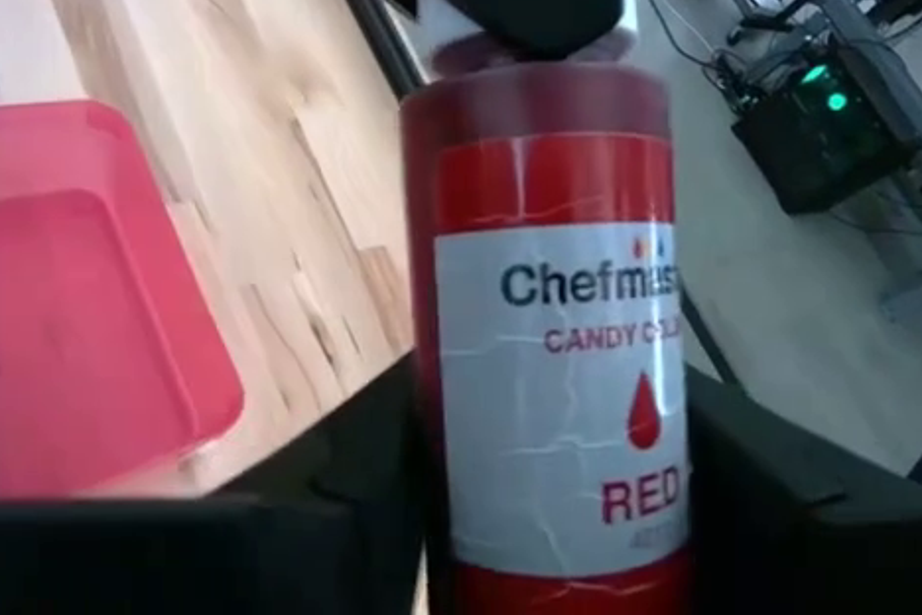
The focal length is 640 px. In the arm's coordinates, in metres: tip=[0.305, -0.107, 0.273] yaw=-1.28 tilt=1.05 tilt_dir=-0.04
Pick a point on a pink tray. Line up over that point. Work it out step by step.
Pink tray: at (42, 379)
Spot straight below the gripper: (213, 586)
Gap right in the picture ≈ -0.103 m
Gap up in the picture ≈ 0.085 m
Picture right, in the arm's axes = (cos(yaw), sin(yaw)) = (cos(-1.28), sin(-1.28)) = (0.287, -0.958)
Picture up, in the arm's axes = (-sin(yaw), cos(yaw)) = (0.958, 0.287)
Move = gap right × picture right + gap up × picture up = -0.103 × (0.287, -0.958) + 0.085 × (0.958, 0.287) = (0.052, 0.123) m
Goal = tip + move = (0.305, -0.107) + (0.052, 0.123) = (0.357, 0.016) m
Length of the move = √(0.052² + 0.123²) = 0.134 m
Lined up already (within 0.02 m)? 0.134 ≥ 0.02, so no
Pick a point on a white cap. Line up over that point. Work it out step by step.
White cap: at (460, 46)
Spot straight below the gripper: (213, 586)
Gap right in the picture ≈ -0.036 m (as if seen from straight overhead; perspective puts the point's pixel right of the landing spot)
Gap up in the picture ≈ 0.021 m
Picture right, in the arm's axes = (cos(yaw), sin(yaw)) = (cos(-1.28), sin(-1.28)) = (0.287, -0.958)
Picture up, in the arm's axes = (-sin(yaw), cos(yaw)) = (0.958, 0.287)
Move = gap right × picture right + gap up × picture up = -0.036 × (0.287, -0.958) + 0.021 × (0.958, 0.287) = (0.010, 0.041) m
Goal = tip + move = (0.305, -0.107) + (0.010, 0.041) = (0.315, -0.066) m
Length of the move = √(0.010² + 0.041²) = 0.042 m
Lined up already (within 0.02 m)? 0.042 ≥ 0.02, so no
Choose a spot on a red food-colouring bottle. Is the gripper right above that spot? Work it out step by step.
Red food-colouring bottle: at (538, 138)
Spot straight below the gripper: (213, 586)
Gap right in the picture ≈ -0.029 m (as if seen from straight overhead; perspective puts the point's pixel right of the landing spot)
Gap up in the picture ≈ 0.004 m
Picture right, in the arm's axes = (cos(yaw), sin(yaw)) = (cos(-1.28), sin(-1.28)) = (0.287, -0.958)
Picture up, in the arm's axes = (-sin(yaw), cos(yaw)) = (0.958, 0.287)
Move = gap right × picture right + gap up × picture up = -0.029 × (0.287, -0.958) + 0.004 × (0.958, 0.287) = (-0.004, 0.029) m
Goal = tip + move = (0.305, -0.107) + (-0.004, 0.029) = (0.301, -0.078) m
Length of the move = √((-0.004)² + 0.029²) = 0.029 m
Lined up (within 0.02 m)? 0.029 ≥ 0.02, so no
